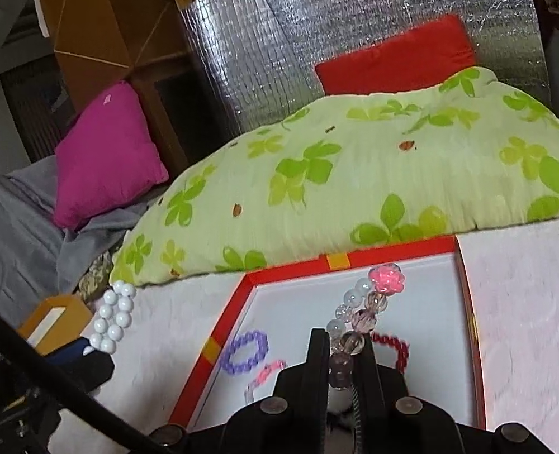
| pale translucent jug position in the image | pale translucent jug not visible |
| point (x=161, y=333) distance to camera (meters) | 0.47 |
| real distance point (x=352, y=115) to point (x=325, y=162) (meters) | 0.18 |
